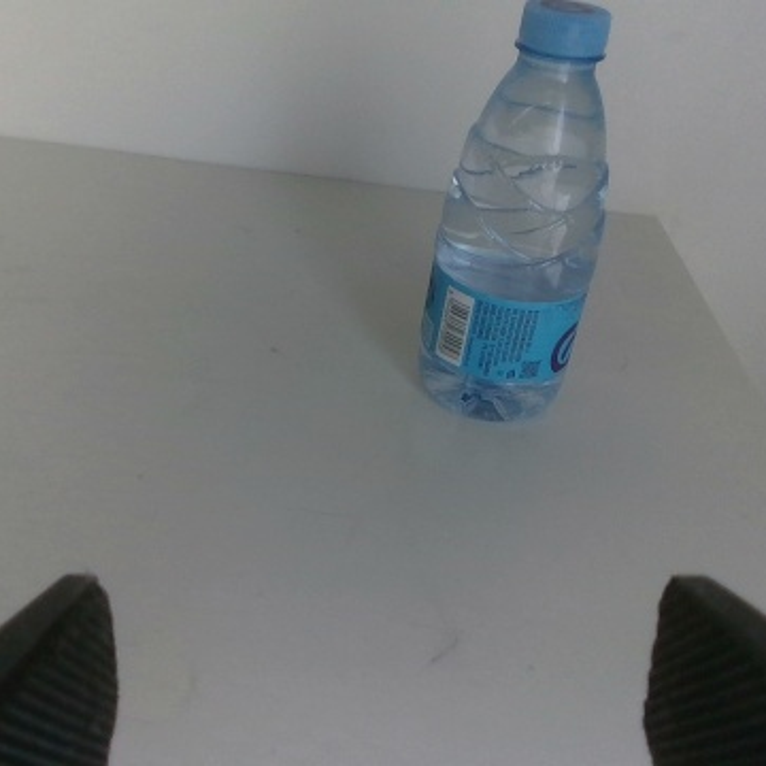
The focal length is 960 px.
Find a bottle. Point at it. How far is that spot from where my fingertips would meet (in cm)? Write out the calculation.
Where the fingertips would meet: at (391, 638), depth ≈ 11.9 cm
Bottle: at (520, 232), depth ≈ 37.0 cm
Ahead = object depth - fingertip depth = 37.0 - 11.9 = 25.1 cm
Right of the fingertips ≈ 6.4 cm
Down from the fingertips ≈ -8.9 cm
Distance = √(ahead² + right² + down²) = √(25.1² + 6.4² + (-8.9)²) = 27.4 cm
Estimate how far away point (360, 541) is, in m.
0.352
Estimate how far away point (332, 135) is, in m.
0.630
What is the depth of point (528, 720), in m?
0.292
